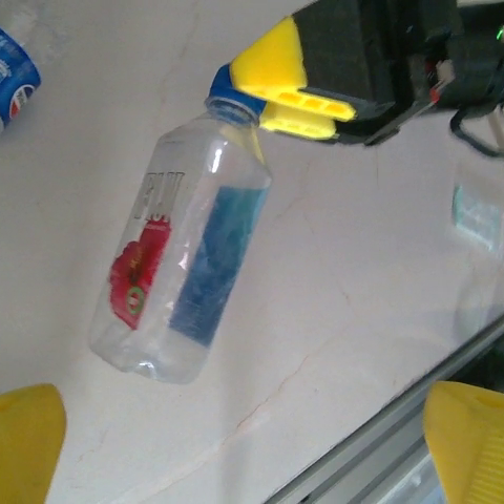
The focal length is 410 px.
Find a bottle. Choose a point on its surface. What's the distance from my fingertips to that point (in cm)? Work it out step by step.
Where the fingertips would meet: pixel (243, 405), depth ≈ 9.4 cm
Bottle: pixel (207, 181), depth ≈ 18.6 cm
Ahead = object depth − fingertip depth = 18.6 − 9.4 = 9.2 cm
Right of the fingertips ≈ -1.5 cm
Down from the fingertips ≈ -6.6 cm
Distance = √(ahead² + right² + down²) = √(9.2² + (-1.5)² + (-6.6)²) = 11.4 cm
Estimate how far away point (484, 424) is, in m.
0.07
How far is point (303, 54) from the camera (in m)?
0.19
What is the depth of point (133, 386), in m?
0.30
